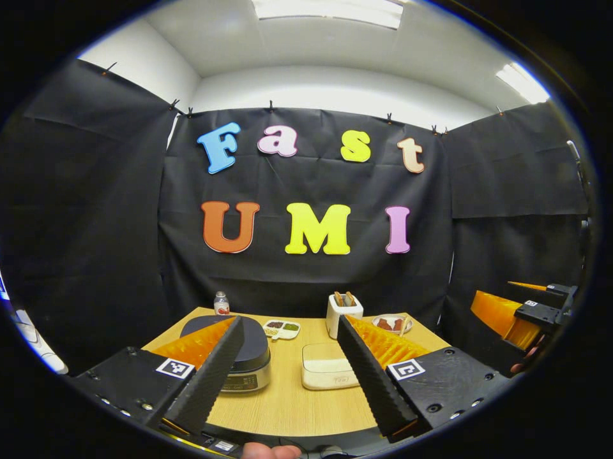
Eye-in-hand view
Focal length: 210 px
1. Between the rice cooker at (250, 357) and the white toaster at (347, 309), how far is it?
about 18.6 in
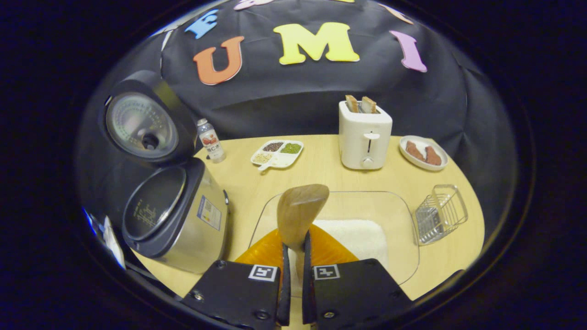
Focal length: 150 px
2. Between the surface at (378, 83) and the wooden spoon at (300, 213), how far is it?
about 28.3 in
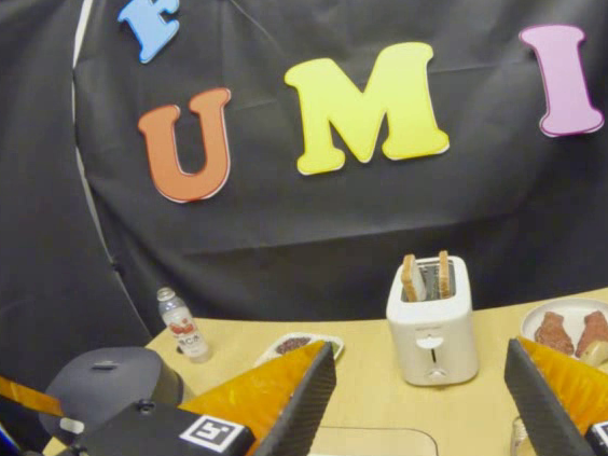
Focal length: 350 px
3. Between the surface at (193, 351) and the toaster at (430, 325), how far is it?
about 20.7 in
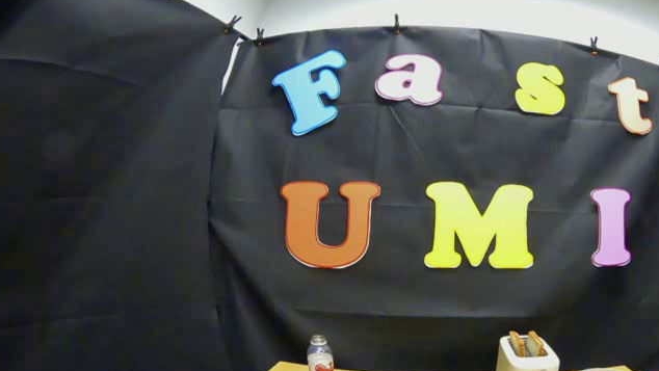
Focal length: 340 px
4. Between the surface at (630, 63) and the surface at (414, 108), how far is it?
about 34.0 in
